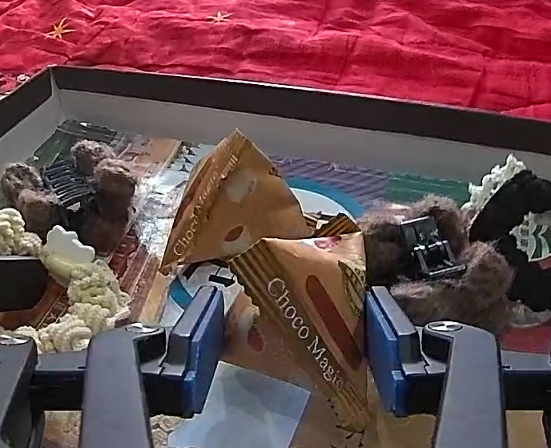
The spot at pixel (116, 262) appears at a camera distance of 23.1 centimetres.
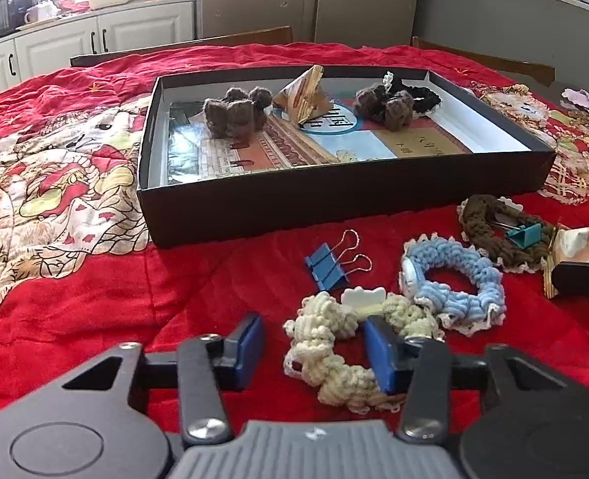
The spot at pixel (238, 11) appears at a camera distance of 118.3 centimetres.
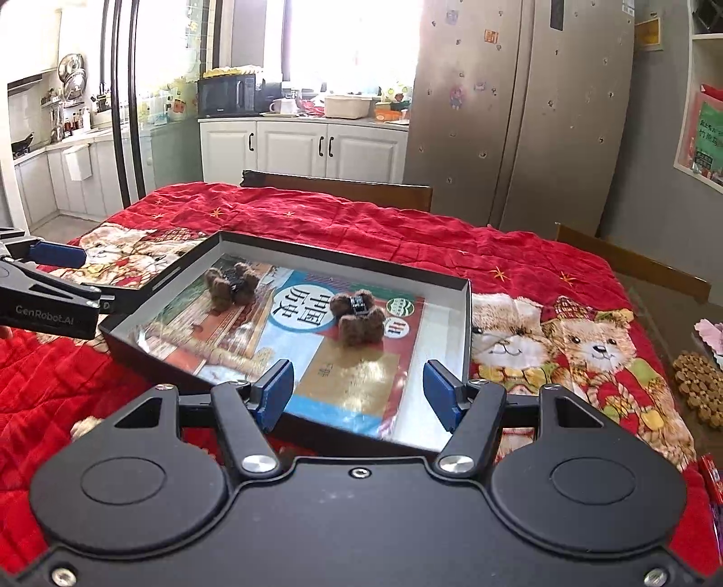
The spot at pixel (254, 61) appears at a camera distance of 187.4 centimetres.
